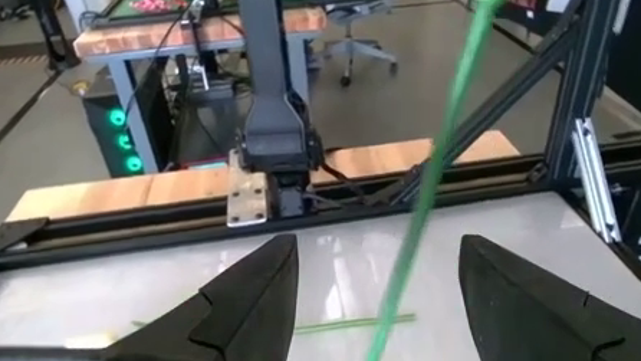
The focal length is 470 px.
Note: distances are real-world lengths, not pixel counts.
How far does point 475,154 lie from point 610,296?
28.5 cm

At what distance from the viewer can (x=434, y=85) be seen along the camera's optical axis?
9.822ft

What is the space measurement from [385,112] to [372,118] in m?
0.098

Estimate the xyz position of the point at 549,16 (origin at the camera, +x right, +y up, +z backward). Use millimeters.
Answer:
(1493, 1065, -2936)

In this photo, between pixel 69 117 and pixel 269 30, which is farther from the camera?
pixel 69 117

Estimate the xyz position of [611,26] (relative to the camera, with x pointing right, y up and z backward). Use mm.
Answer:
(323, 170, -496)

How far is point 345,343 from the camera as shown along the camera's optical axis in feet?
1.484

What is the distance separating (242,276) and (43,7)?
450.2 centimetres

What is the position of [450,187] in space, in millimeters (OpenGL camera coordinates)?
(177, -10, -626)

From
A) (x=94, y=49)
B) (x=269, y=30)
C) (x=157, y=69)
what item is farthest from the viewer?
(x=157, y=69)

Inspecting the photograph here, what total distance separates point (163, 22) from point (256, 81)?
1182mm

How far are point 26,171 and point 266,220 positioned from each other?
245.2cm

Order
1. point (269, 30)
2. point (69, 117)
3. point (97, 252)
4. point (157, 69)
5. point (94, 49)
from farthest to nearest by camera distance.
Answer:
point (69, 117), point (157, 69), point (94, 49), point (97, 252), point (269, 30)

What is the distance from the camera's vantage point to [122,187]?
0.709m

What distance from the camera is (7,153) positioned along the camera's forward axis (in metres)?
2.715

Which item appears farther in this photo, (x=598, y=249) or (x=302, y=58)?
(x=302, y=58)

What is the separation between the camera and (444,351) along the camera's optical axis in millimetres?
433

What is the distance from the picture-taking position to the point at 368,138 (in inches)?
98.26

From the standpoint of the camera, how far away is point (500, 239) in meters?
0.552

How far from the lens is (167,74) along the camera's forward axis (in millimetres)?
2469

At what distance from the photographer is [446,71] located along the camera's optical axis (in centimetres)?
316.1

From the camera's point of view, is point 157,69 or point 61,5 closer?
point 157,69

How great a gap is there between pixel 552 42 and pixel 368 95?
2464 mm
